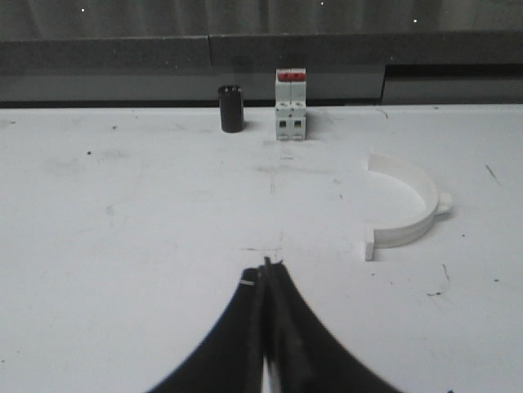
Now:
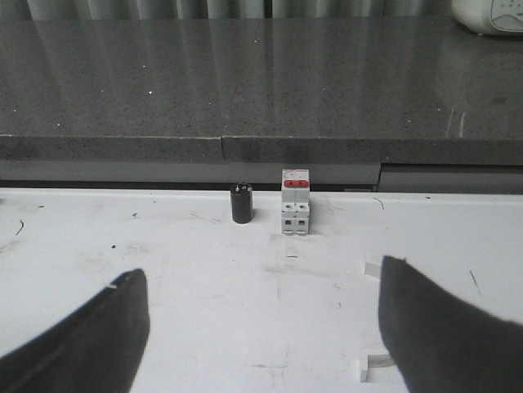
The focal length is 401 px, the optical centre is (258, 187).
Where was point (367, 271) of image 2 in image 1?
[371, 167]
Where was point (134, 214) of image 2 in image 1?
[114, 127]
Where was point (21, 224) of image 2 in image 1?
out of view
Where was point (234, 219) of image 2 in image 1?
[223, 128]
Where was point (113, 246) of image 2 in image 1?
[89, 153]
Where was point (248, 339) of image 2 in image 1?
[236, 227]
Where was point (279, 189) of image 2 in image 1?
[274, 105]
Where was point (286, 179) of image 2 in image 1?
[280, 73]
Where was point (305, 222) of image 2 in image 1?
[301, 123]
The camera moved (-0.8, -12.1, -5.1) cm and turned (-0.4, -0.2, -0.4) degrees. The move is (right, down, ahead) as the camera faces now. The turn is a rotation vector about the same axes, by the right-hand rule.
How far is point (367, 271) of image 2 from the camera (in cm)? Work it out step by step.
In image 1: (371, 167)
Lens distortion: small
With the camera's turn undone = (371, 167) rotated by (0.4, 0.2, 0.4) degrees = (373, 165)
Disparity in y = 165 - 271 = -106 px
Pixels from centre = 165 - 187 = -22 px
Depth = (focal length * move down - pixels from centre * move ahead) / disparity = (401 * (-12.1) - (-22) * (-5.1)) / (-106) = (-4852.1 - 112.2) / (-106) = -4964.3 / (-106) = 46.8 cm
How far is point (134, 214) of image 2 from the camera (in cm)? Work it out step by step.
In image 1: (114, 127)
Lens distortion: small
With the camera's turn undone = (114, 127) rotated by (0.4, 0.2, 0.4) degrees = (116, 123)
Disparity in y = 123 - 214 = -91 px
Pixels from centre = 123 - 187 = -64 px
Depth = (focal length * move down - pixels from centre * move ahead) / disparity = (401 * (-12.1) - (-64) * (-5.1)) / (-91) = (-4852.1 - 326.4) / (-91) = -5178.5 / (-91) = 56.9 cm
